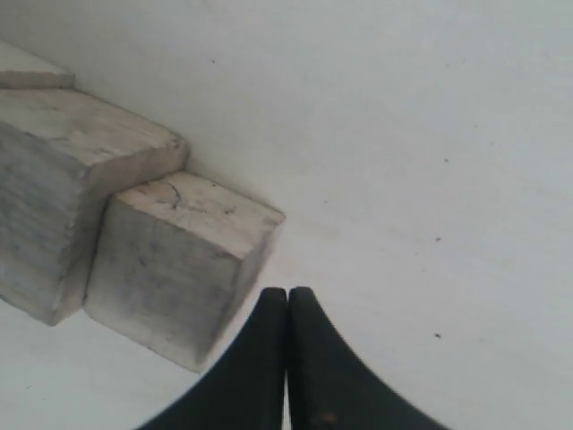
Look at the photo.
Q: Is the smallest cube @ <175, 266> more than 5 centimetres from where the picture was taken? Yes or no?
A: yes
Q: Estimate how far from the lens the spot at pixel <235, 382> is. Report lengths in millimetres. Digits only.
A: 74
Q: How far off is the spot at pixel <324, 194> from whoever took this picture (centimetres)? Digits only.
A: 13.3
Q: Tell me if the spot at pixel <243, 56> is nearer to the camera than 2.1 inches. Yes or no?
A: no
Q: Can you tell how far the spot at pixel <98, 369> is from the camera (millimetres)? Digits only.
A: 184
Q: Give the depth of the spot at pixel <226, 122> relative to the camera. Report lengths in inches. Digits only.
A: 5.4
